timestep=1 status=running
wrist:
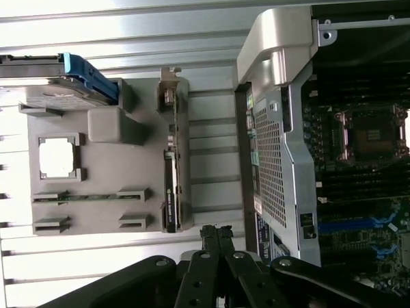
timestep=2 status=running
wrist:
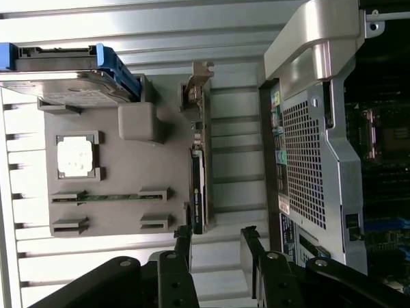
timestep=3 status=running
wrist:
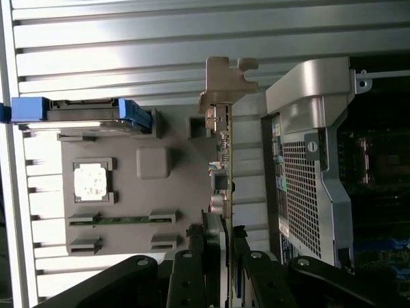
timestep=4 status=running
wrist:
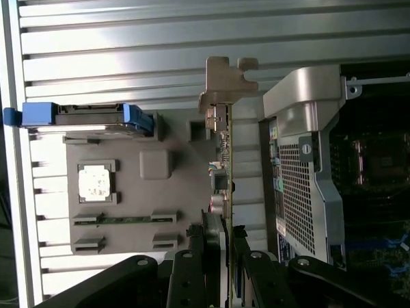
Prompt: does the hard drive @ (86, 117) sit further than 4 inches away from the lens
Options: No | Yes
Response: Yes

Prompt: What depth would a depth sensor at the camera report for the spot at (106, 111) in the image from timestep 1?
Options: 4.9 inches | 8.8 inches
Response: 8.8 inches

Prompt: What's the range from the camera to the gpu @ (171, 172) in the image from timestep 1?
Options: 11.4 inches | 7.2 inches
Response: 11.4 inches

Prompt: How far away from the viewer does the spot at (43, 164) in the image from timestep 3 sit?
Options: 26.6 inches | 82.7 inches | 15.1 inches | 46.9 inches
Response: 15.1 inches

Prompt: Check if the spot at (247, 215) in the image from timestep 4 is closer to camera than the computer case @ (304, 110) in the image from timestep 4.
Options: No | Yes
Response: No

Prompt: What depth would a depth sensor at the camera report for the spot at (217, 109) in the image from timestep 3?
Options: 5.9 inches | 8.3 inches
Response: 5.9 inches

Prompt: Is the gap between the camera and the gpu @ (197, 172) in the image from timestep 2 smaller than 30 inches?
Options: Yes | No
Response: Yes

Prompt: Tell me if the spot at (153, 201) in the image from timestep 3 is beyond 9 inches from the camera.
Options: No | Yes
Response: Yes

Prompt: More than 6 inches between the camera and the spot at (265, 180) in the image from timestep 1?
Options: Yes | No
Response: Yes

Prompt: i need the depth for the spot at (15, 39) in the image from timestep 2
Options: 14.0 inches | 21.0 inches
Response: 14.0 inches

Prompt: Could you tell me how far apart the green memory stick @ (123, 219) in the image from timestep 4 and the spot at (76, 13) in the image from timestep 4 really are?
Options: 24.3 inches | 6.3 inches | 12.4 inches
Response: 12.4 inches

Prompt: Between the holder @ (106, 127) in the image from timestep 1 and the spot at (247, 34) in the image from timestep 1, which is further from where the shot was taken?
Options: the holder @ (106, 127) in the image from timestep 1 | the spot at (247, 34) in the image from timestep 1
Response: the spot at (247, 34) in the image from timestep 1

